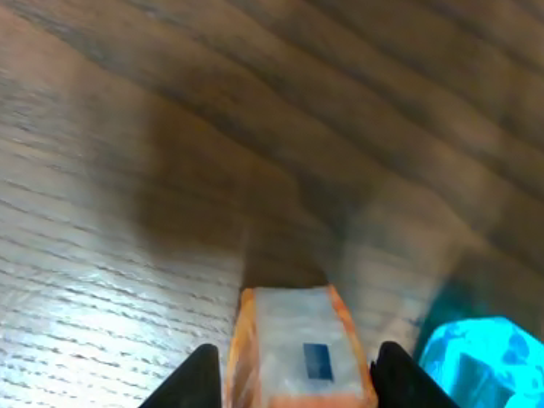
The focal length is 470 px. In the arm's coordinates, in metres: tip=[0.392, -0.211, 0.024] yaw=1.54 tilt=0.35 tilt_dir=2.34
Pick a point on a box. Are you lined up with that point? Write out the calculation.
Box: at (307, 378)
Spot straight below the gripper: (284, 372)
Gap right in the image ≈ 0.000 m
Gap up in the image ≈ 0.010 m
Image right, in the arm's axes = (cos(yaw), sin(yaw)) = (cos(1.54), sin(1.54)) = (0.031, 1.000)
Image up, in the arm's axes = (-sin(yaw), cos(yaw)) = (-1.000, 0.031)
Move = gap right × image right + gap up × image up = 0.000 × (0.031, 1.000) + 0.010 × (-1.000, 0.031) = (-0.010, 0.000) m
New position = tip + move = (0.392, -0.211) + (-0.010, 0.000) = (0.382, -0.211) m
Distance to move = √((-0.010)² + 0.000²) = 0.010 m
Lined up (within 0.02 m)? 0.010 < 0.02, so yes
